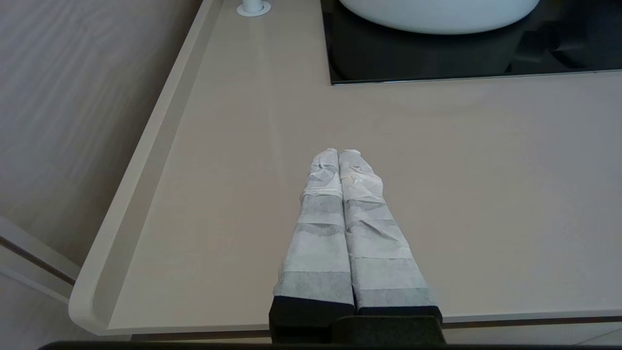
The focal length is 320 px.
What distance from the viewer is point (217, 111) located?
36.9cm

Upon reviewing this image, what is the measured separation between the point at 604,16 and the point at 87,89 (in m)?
0.684

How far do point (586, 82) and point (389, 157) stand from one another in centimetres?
28.2

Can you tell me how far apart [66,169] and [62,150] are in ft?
0.053

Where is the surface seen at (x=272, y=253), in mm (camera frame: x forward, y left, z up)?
(262, 32, -62)

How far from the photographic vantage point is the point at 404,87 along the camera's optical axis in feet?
1.278

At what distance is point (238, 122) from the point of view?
0.356m

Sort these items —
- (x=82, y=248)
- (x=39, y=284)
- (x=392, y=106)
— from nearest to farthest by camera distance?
(x=39, y=284), (x=82, y=248), (x=392, y=106)

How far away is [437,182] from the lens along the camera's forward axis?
0.988 ft

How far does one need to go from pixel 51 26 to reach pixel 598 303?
482 mm

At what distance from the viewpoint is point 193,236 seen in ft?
0.894

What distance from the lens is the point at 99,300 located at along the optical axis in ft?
0.744

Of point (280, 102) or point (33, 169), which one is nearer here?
point (33, 169)

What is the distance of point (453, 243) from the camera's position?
263 millimetres

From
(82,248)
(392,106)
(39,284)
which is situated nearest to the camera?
(39,284)

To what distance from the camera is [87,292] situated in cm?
22.3

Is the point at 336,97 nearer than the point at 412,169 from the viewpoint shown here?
No

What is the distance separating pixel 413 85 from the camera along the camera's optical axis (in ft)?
1.286

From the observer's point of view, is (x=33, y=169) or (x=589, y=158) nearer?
(x=33, y=169)

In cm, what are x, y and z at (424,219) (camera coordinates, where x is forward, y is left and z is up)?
(27.7, -9.9, -3.6)

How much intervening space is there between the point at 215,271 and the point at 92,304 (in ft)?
0.279

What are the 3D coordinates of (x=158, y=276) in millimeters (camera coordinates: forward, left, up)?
(252, 122, -78)

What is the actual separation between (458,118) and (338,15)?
0.884ft
